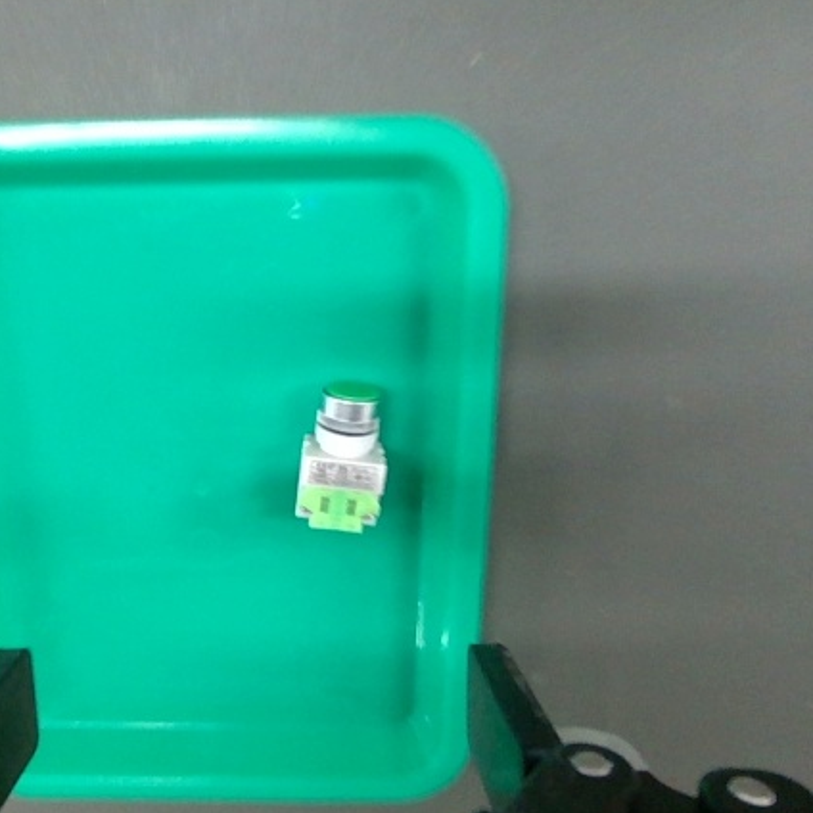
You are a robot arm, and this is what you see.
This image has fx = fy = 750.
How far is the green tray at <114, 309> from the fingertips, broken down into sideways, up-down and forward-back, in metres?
Left 0.074 m / up 0.094 m / forward 0.177 m

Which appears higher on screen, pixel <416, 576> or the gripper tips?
Pixel <416, 576>

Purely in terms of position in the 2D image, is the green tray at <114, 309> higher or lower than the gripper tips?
Higher

